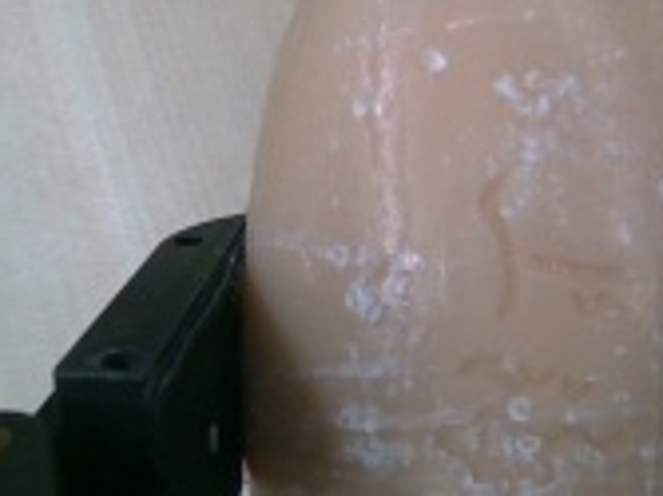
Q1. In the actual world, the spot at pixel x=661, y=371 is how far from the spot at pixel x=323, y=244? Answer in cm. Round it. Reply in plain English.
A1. The direct distance between the spot at pixel x=661, y=371 and the spot at pixel x=323, y=244 works out to 3 centimetres.

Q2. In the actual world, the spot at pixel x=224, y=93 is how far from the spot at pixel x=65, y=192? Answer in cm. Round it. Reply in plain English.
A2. The direct distance between the spot at pixel x=224, y=93 and the spot at pixel x=65, y=192 works out to 4 centimetres.

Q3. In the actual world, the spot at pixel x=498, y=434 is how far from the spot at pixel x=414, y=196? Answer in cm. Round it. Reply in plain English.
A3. The direct distance between the spot at pixel x=498, y=434 and the spot at pixel x=414, y=196 works out to 2 centimetres.

